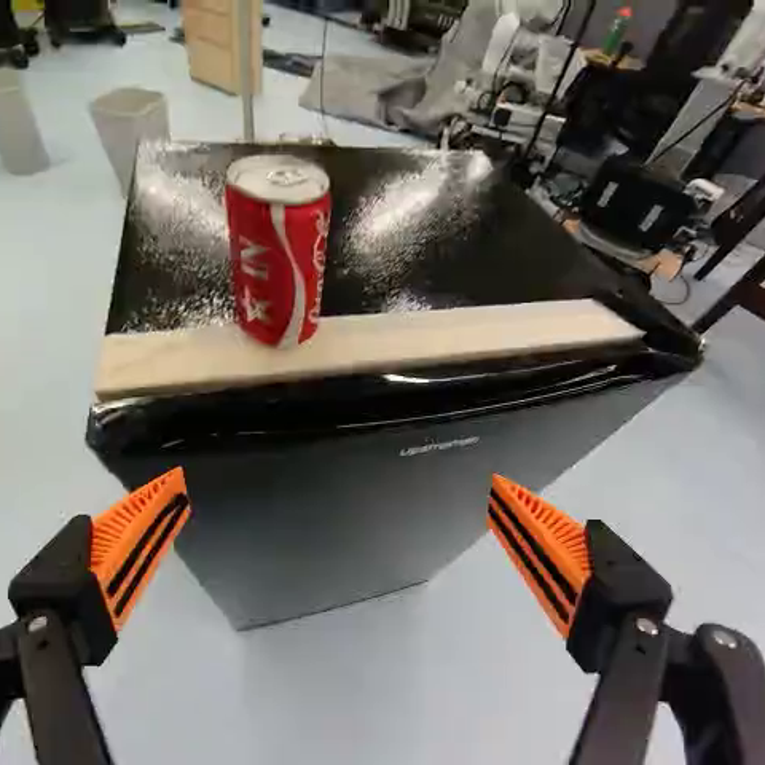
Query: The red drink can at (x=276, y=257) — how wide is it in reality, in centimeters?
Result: 5.6 cm
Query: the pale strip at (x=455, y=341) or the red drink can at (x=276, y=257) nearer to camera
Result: the red drink can
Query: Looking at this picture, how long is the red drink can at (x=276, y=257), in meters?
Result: 0.114 m
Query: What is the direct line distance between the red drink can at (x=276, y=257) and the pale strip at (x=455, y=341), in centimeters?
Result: 15.4 cm
